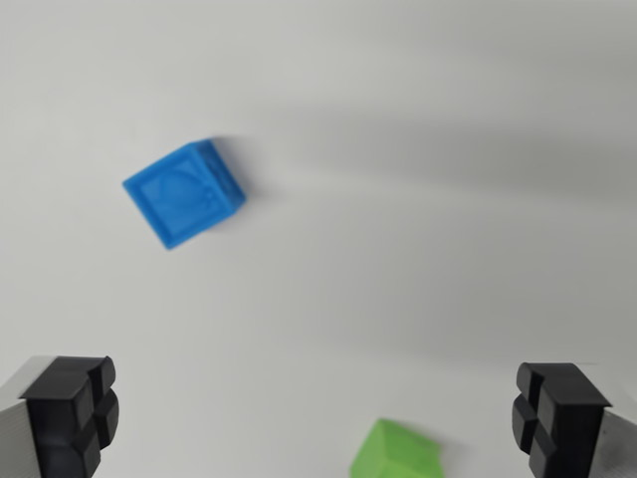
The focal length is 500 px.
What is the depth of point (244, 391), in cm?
42.6
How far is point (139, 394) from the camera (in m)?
0.427
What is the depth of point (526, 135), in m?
0.377
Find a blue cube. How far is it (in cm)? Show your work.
Location: (186, 192)
Edge pixels: (145, 217), (227, 168)
Size in the image = √((227 − 145)² + (217 − 168)²) = 96 px
Real size ≈ 6.9 cm
Distance = focal length × real size / size in the image = 500 × 6.9 / 96 = 35.9 cm
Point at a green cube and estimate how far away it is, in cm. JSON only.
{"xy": [397, 453], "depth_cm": 39.0}
